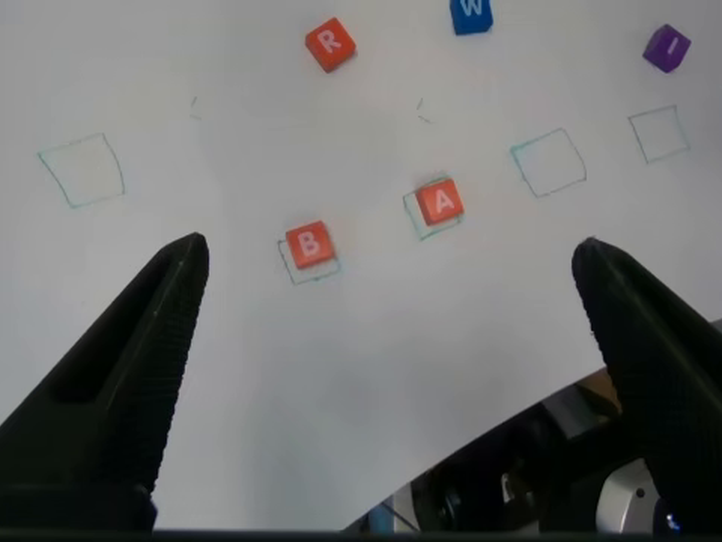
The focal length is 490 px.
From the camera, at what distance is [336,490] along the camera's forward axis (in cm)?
38.0

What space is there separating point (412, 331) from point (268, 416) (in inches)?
5.21

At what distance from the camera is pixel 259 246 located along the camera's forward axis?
1.253 ft

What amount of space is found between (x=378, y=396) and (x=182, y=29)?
332mm

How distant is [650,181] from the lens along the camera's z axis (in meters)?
0.449

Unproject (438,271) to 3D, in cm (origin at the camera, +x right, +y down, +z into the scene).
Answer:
(6.4, 0.1, 40.6)

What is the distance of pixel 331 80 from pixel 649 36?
307 mm

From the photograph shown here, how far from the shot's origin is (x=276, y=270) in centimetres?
38.3

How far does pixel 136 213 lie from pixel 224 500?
229mm

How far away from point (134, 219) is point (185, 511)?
22.4cm

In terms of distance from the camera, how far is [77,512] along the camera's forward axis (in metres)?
0.065

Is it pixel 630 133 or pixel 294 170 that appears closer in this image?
pixel 294 170

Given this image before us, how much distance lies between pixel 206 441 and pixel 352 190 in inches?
8.93

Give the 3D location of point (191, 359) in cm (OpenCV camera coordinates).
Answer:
(-12.9, 6.7, 36.8)

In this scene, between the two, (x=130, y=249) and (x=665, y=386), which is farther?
(x=130, y=249)

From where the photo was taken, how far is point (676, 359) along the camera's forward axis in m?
0.088

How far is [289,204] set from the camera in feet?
1.273

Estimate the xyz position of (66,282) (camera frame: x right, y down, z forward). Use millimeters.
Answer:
(-220, 8, 355)

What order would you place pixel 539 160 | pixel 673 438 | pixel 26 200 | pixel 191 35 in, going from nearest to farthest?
pixel 673 438 → pixel 26 200 → pixel 191 35 → pixel 539 160

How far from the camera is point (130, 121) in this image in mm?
370

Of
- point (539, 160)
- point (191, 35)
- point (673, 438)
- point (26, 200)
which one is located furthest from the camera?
point (539, 160)

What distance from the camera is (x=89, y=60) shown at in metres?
0.367

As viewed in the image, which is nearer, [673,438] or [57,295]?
[673,438]
